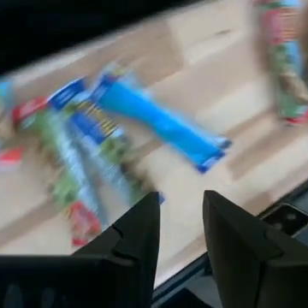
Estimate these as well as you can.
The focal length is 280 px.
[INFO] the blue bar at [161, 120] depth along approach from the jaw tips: 5.8 in
